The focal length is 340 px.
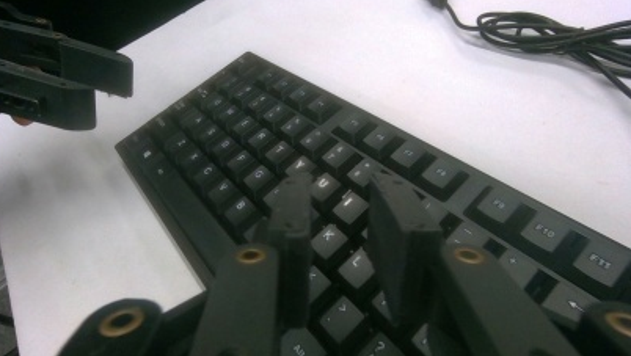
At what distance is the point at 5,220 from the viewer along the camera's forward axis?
239 millimetres

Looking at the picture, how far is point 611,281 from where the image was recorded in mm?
116

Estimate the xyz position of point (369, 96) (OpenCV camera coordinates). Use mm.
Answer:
(37, -57, 237)

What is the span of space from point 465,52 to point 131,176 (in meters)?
0.254

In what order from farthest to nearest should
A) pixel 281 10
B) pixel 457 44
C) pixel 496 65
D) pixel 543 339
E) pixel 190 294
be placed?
pixel 281 10, pixel 457 44, pixel 496 65, pixel 190 294, pixel 543 339

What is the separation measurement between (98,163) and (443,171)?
0.246 meters

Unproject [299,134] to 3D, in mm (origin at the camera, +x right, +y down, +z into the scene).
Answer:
(-10, -25, 198)

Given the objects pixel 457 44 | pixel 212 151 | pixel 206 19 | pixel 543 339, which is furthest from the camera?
pixel 206 19

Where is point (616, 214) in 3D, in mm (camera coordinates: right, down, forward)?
(132, 16, 151)

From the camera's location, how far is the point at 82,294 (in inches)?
7.36

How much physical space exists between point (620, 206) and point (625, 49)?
4.10 inches

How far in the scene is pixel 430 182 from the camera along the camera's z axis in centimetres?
15.6

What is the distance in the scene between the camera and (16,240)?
22.4cm

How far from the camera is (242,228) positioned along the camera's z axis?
0.552 feet

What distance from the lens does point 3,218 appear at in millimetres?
240

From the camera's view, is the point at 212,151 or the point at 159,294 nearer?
the point at 159,294

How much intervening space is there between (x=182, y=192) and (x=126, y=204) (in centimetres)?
5.8

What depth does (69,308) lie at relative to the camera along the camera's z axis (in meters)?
0.183

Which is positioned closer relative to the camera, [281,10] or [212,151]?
[212,151]

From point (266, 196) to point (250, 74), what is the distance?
122mm

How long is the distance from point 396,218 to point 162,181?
0.549 feet

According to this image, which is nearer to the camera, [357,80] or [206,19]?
[357,80]

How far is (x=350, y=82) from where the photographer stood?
251 mm
